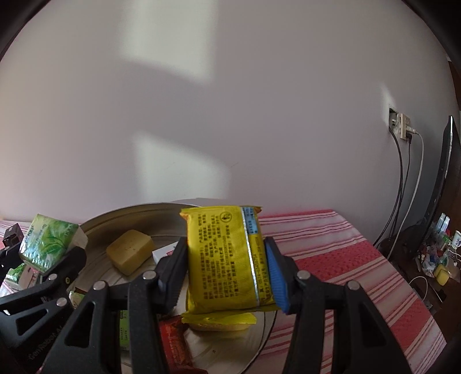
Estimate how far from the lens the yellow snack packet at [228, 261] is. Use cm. Approximately 9.6 cm.
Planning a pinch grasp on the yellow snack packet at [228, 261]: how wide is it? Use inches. Approximately 1.8 in.
